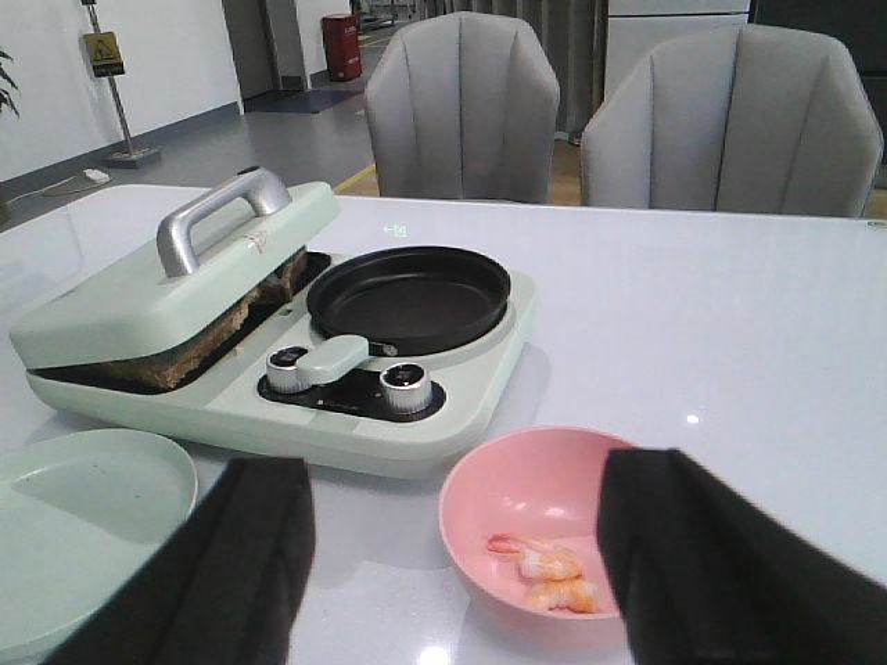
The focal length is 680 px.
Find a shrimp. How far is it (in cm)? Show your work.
Location: (574, 595)
Edge pixels: (528, 591), (595, 596)
Size in the image = sqrt((595 - 528)**2 + (596 - 591)**2) = 67 px
Real size ~ 3.4 cm
Depth = focal length * real size / size in the image = 680 * 3.4 / 67 = 34.5 cm
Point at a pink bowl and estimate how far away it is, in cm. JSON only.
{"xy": [531, 481], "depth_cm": 40.5}
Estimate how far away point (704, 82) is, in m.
1.231
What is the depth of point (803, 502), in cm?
42.7
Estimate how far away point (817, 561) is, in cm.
7.2
